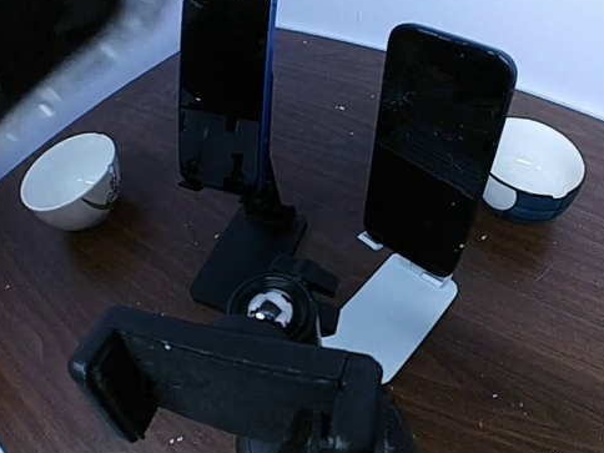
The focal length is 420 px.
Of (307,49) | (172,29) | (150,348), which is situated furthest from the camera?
(172,29)

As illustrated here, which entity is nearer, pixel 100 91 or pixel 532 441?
pixel 532 441

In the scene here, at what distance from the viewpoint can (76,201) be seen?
1.202 feet

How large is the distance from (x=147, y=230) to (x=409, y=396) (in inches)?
11.60

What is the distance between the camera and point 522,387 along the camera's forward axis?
0.895ft

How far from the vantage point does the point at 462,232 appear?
23.1cm

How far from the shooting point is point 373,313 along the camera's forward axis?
327mm

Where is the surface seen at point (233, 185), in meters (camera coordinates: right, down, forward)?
(-0.048, -0.029, 0.297)

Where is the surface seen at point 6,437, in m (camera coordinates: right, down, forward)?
(-0.259, 0.185, 0.278)

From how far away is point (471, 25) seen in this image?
0.533 meters

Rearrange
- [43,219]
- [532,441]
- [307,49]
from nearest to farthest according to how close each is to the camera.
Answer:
[532,441] → [43,219] → [307,49]

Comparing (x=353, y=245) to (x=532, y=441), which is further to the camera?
(x=353, y=245)

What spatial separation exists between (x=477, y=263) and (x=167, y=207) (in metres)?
0.313

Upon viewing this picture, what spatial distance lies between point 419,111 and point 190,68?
0.161 m

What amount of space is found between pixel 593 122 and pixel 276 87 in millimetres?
446

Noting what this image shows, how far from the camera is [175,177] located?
1.528 ft

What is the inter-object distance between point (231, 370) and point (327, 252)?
0.287 m

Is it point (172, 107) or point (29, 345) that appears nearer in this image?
point (29, 345)

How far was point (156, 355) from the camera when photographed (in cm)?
10.1

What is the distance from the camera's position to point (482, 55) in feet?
0.570

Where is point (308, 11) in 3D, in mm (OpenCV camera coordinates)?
(7, -382, 690)

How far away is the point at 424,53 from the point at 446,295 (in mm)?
204

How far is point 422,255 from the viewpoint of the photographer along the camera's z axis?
261 mm
